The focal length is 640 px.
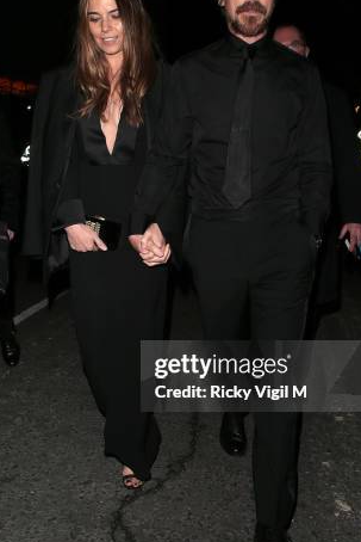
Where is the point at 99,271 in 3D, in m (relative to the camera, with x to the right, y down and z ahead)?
(-0.37, 0.00, 2.94)

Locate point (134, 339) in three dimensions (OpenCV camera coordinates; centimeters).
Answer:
(-21, 32, 299)

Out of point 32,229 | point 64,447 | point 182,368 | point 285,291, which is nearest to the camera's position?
point 285,291

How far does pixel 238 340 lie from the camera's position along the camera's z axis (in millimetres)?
3009

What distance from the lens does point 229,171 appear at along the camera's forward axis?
8.44ft

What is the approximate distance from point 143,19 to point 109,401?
1.76 m

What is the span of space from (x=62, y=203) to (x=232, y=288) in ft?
2.85

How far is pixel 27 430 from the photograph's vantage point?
3843mm

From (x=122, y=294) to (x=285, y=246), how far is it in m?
0.80

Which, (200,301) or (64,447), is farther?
(64,447)

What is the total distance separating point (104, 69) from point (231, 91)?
0.65 metres

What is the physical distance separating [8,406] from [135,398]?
1.51 m

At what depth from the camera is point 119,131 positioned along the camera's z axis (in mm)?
2869

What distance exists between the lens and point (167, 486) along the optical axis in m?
3.17

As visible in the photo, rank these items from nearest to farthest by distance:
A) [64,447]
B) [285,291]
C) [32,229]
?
[285,291]
[32,229]
[64,447]

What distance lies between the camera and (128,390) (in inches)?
118

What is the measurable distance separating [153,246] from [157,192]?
0.23 metres

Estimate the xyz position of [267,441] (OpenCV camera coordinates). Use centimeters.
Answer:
(35, 68, 258)

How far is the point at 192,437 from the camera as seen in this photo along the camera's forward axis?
3.74 meters

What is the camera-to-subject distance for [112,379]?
3.01 metres

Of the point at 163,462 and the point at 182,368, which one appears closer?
the point at 163,462

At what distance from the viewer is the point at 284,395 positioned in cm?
256
